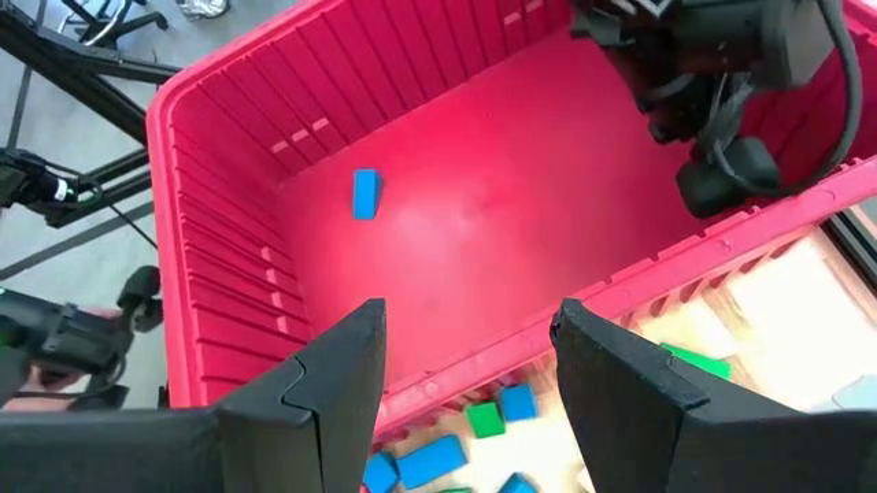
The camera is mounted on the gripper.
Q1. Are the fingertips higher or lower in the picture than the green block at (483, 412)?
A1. The fingertips are higher in the picture.

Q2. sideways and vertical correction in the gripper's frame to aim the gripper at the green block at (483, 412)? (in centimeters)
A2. It's 3.4 cm to the right and 25.2 cm down.

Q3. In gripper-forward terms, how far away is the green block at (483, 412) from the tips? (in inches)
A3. Roughly 10.1 in.

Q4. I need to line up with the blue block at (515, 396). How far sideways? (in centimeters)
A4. About 6.5 cm to the right, I think.

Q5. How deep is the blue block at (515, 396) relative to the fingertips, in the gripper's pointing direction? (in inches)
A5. That'd be 10.2 in.

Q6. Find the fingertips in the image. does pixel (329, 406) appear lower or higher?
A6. Pixel (329, 406) is lower in the image.

